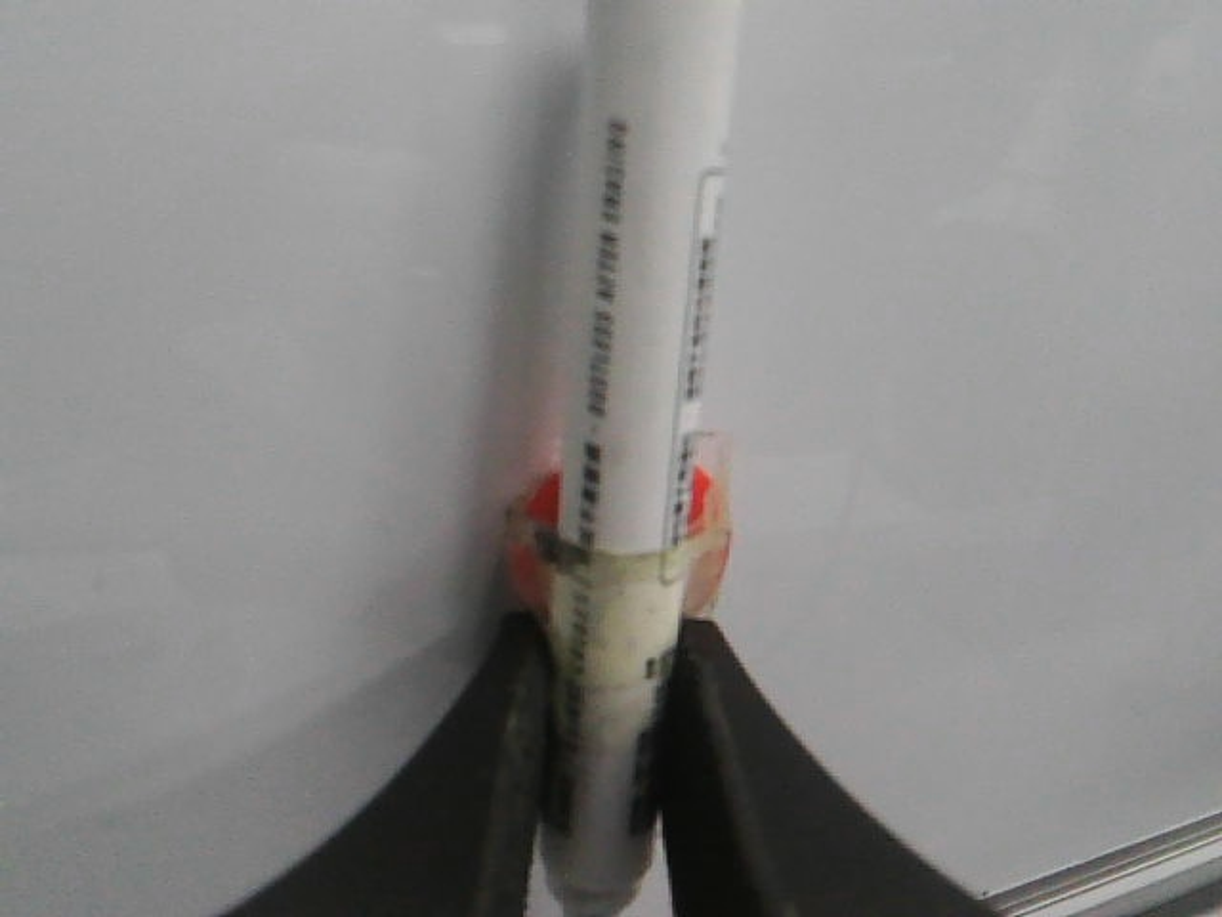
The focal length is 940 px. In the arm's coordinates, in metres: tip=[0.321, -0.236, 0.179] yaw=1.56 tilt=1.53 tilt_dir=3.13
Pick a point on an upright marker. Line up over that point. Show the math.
Upright marker: at (640, 346)
Where the gripper would land: (608, 688)
Offset right in the image ≈ -0.002 m
Offset up in the image ≈ -0.009 m, ignoring height (the point only appears above the landing spot because of the viewpoint)
Image right, in the arm's axes = (cos(yaw), sin(yaw)) = (cos(1.56), sin(1.56)) = (0.011, 1.000)
Image up, in the arm's axes = (-sin(yaw), cos(yaw)) = (-1.000, 0.011)
Move = offset right * image right + offset up * image up = -0.002 * (0.011, 1.000) + (-0.009) * (-1.000, 0.011) = (0.009, -0.002) m
Goal = tip + move = (0.321, -0.236) + (0.009, -0.002) = (0.330, -0.238) m
Distance to move = sqrt(0.009^2 + (-0.002)^2) = 0.009 m
Lined up before the move (within 0.02 m)? 0.009 < 0.02, so yes
